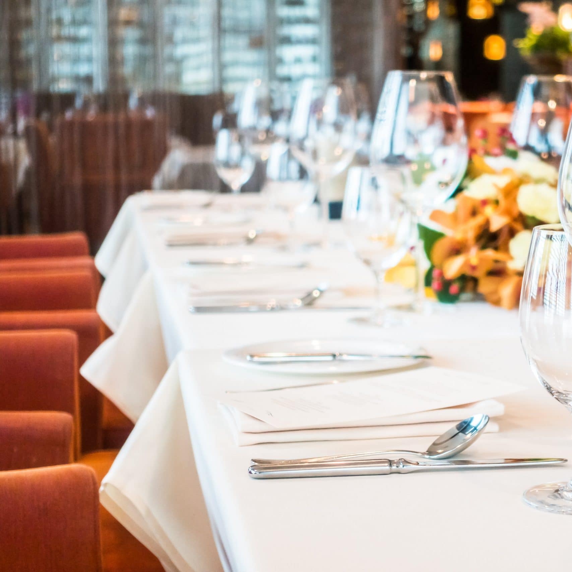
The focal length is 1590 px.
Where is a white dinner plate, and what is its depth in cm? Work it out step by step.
Pixel: (326, 348)
Opposite edges: (223, 357), (424, 352)
Apparent span = sqrt((424 - 223)**2 + (357 - 352)**2) = 201 px
True span ~ 15.4 cm
Distance = focal length * true span / apparent span = 1590 * 15.4 / 201 = 121.8 cm
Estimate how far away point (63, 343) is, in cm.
161.4
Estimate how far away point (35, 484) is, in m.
1.15
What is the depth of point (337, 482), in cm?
92.0
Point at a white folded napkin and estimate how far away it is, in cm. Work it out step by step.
Pixel: (362, 428)
Opposite edges: (233, 433), (501, 412)
Apparent span = sqrt((501 - 233)**2 + (433 - 412)**2) = 269 px
True span ~ 17.1 cm
Distance = focal length * true span / apparent span = 1590 * 17.1 / 269 = 101.1 cm
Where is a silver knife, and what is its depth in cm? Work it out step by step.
Pixel: (388, 466)
Opposite edges: (247, 471), (564, 461)
Apparent span = sqrt((564 - 247)**2 + (471 - 461)**2) = 317 px
True span ~ 18.6 cm
Distance = focal length * true span / apparent span = 1590 * 18.6 / 317 = 93.3 cm
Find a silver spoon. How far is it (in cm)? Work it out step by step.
Pixel: (432, 451)
Opposite edges: (250, 460), (484, 429)
Apparent span = sqrt((484 - 250)**2 + (460 - 429)**2) = 236 px
True span ~ 14.4 cm
Distance = focal length * true span / apparent span = 1590 * 14.4 / 236 = 97.0 cm
